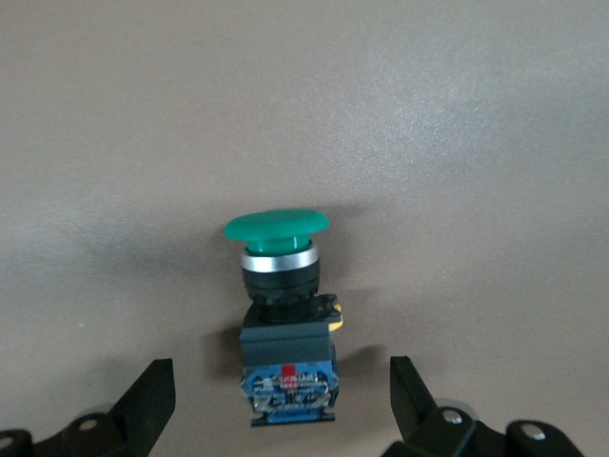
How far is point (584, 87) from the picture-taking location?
0.490ft

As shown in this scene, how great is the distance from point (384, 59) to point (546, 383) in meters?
0.158

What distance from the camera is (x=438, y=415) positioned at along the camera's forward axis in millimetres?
105

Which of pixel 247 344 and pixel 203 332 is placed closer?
pixel 247 344

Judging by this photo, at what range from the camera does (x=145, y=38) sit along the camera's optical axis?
14.8cm

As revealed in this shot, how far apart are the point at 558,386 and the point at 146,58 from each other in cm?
22.7

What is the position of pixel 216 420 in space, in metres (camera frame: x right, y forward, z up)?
(-0.041, 0.167, -0.087)

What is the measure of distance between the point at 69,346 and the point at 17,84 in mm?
113

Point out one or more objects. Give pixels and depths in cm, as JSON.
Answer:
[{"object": "button", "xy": [282, 314], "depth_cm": 13.5}]

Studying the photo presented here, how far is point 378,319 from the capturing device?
0.161 m

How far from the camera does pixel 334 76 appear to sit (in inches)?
5.88

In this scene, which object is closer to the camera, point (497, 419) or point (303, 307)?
point (303, 307)

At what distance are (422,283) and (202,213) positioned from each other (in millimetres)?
99

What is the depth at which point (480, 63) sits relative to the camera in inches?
5.85

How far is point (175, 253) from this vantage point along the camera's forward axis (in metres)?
0.158

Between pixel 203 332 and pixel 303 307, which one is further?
pixel 203 332

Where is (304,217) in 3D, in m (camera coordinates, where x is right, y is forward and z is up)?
(-0.001, 0.136, 0.005)

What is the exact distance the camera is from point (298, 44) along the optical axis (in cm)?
14.8
